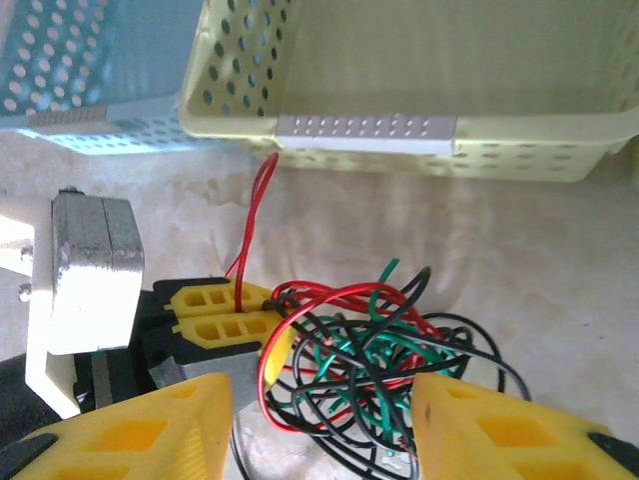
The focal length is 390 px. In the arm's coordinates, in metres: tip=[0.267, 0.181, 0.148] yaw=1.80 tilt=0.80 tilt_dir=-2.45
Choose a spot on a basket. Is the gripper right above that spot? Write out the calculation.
Basket: at (493, 89)
Going straight down, the gripper lands at: (400, 370)
Gap right in the image ≈ 0.050 m
Gap up in the image ≈ 0.154 m
Image right, in the arm's axes = (cos(yaw), sin(yaw)) = (cos(1.80), sin(1.80)) = (-0.227, 0.974)
Image up, in the arm's axes = (-sin(yaw), cos(yaw)) = (-0.974, -0.227)
Move = gap right · image right + gap up · image up = 0.050 · (-0.227, 0.974) + 0.154 · (-0.974, -0.227) = (-0.161, 0.014) m
Target = tip + move = (0.267, 0.181) + (-0.161, 0.014) = (0.106, 0.195) m
Distance to move = √((-0.161)² + 0.014²) = 0.162 m
Lined up (within 0.02 m)? 0.162 ≥ 0.02, so no
